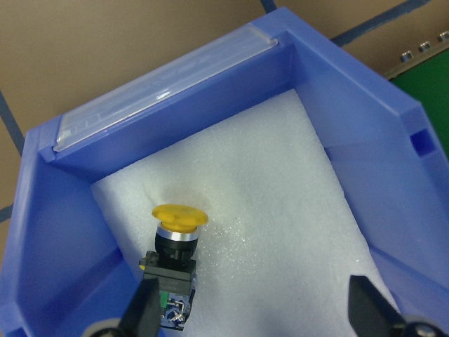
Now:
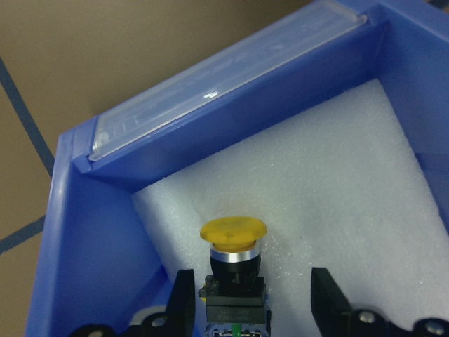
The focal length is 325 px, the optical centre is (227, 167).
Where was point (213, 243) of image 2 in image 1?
[161, 221]
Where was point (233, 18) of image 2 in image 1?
[186, 37]
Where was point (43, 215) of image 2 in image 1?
[11, 202]
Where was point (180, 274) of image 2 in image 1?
on the gripper
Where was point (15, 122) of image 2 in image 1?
out of view
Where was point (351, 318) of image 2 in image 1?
on the gripper
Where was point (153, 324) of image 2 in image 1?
on the gripper
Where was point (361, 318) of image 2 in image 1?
on the gripper
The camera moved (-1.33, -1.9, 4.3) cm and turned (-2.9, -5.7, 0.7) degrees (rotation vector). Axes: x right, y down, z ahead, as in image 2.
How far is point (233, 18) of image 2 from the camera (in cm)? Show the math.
Match in image 1: (186, 37)
Lens distortion: small
Without the rotation = (186, 37) rotated by (2.9, 5.7, -0.7) degrees = (216, 19)
Shift in x = 216 − 233 = -17 px
Pixels from centre = 216 − 227 = -11 px
Depth = (focal length × move right − pixels from centre × move ahead) ÷ shift = (325 × (-1.33) − (-11) × 4.3) ÷ (-17) = (-432.25 − (-47.3)) ÷ (-17) = -384.95 ÷ (-17) = 22.6 cm
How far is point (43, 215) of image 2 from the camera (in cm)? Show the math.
Match in image 1: (11, 202)
Lens distortion: small
Without the rotation = (11, 202) rotated by (2.9, 5.7, -0.7) degrees = (56, 186)
Shift in y = 186 − 215 = -29 px
Pixels from centre = 186 − 167 = 19 px
Depth = (focal length × move down − pixels from centre × move ahead) ÷ shift = (325 × (-1.9) − 19 × 4.3) ÷ (-29) = (-617.5 − 81.7) ÷ (-29) = -699.2 ÷ (-29) = 24.1 cm
